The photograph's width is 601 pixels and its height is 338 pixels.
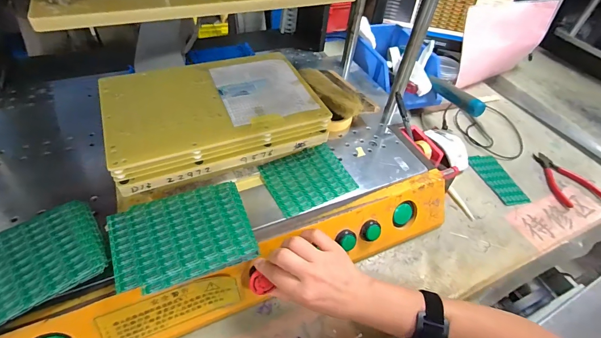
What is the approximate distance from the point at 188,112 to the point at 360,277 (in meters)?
0.309

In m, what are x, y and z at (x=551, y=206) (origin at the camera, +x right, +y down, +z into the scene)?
(0.476, 0.072, 0.602)

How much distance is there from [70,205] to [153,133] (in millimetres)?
125

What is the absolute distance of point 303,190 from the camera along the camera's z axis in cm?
46.4

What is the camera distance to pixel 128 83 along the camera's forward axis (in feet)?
1.535

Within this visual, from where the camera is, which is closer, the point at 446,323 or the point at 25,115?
the point at 446,323

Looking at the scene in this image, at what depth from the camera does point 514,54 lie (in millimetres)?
848

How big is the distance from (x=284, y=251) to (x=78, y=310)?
229mm

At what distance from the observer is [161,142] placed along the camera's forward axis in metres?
0.398

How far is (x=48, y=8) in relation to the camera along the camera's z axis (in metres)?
0.254

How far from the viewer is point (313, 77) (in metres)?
0.620

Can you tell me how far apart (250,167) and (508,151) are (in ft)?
1.881

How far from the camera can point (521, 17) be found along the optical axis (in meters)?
0.751

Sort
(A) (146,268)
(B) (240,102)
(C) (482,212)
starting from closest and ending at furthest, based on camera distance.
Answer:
1. (A) (146,268)
2. (B) (240,102)
3. (C) (482,212)

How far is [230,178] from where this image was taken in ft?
1.543

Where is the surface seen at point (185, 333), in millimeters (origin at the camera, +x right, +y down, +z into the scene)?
(-143, 204, 396)

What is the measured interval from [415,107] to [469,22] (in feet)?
0.786

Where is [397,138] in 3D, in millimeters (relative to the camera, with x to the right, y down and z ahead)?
(174, -55, 567)

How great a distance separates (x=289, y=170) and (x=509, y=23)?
67.6 centimetres

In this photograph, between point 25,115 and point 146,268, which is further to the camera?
point 25,115

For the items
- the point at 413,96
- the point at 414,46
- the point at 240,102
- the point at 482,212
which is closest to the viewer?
the point at 240,102

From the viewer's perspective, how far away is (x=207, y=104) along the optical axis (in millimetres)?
446

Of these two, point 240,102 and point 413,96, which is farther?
point 413,96
